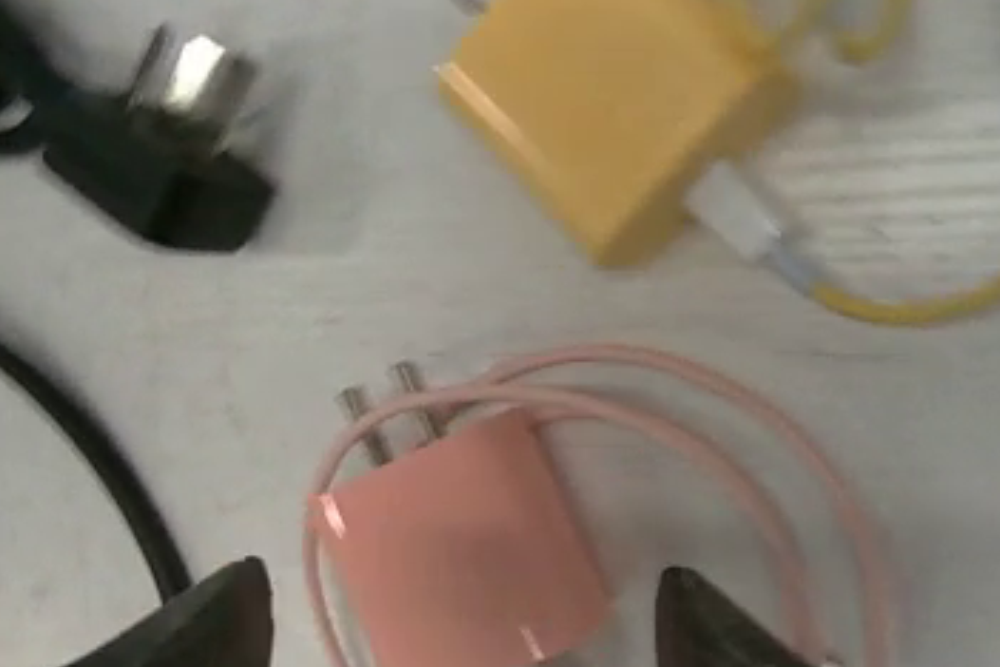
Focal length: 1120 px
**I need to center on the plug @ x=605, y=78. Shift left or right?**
Going by the photo, right.

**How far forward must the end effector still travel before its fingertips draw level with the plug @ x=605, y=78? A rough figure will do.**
7 centimetres.

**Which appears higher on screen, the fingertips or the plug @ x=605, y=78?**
In the picture, the plug @ x=605, y=78 appears higher than the fingertips.

